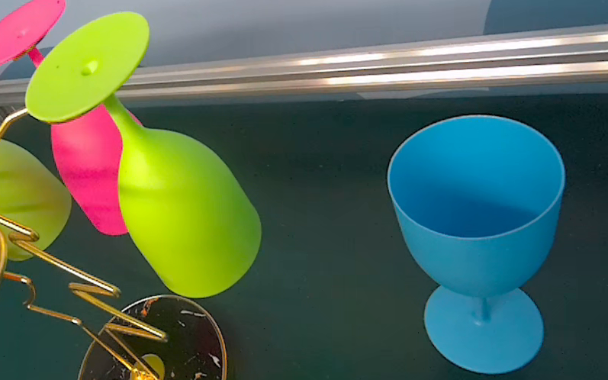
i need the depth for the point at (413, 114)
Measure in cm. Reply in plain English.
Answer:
Looks like 59.5 cm.
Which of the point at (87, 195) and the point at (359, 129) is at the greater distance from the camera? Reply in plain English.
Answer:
The point at (359, 129) is more distant.
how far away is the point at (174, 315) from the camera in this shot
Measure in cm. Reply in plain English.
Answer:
The camera is 49.0 cm from the point at (174, 315).
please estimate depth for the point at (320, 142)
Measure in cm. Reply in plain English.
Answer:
The point at (320, 142) sits about 60.3 cm away.
